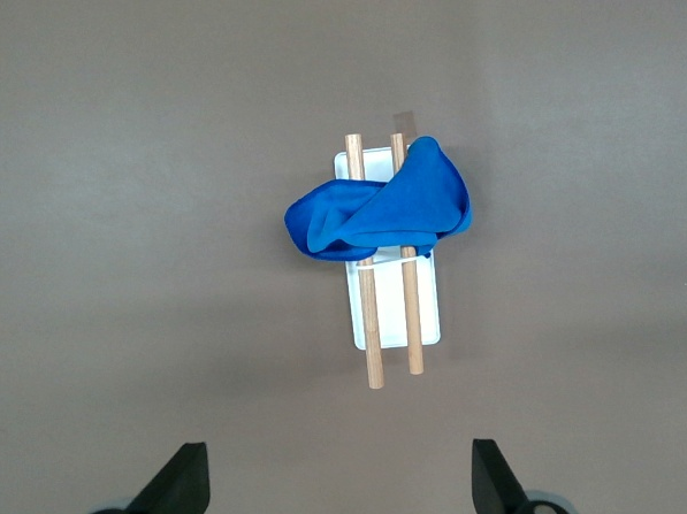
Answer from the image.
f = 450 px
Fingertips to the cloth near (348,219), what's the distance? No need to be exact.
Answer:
10 in.
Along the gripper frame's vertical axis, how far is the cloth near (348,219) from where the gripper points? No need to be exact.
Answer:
4 in up.
